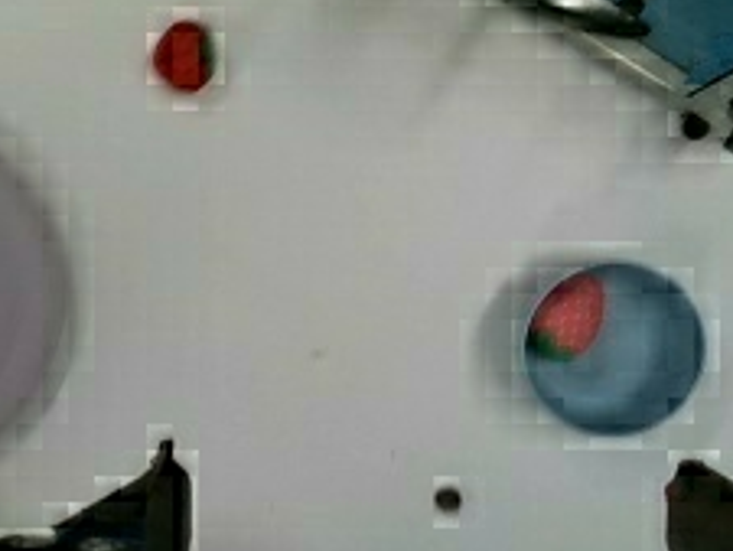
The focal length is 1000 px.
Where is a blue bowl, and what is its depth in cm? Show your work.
Position in the image: (614, 350)
Edges: (526, 350), (702, 350)
Apparent size = 702 - 526 = 176 px
Physical size: about 10.0 cm
Distance from the camera = focal length * physical size / apparent size = 1000 * 10.0 / 176 = 56.8 cm
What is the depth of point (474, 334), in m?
0.596
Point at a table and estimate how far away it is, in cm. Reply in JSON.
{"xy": [288, 207], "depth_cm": 58.9}
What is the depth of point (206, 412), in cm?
58.2
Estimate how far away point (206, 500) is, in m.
0.580
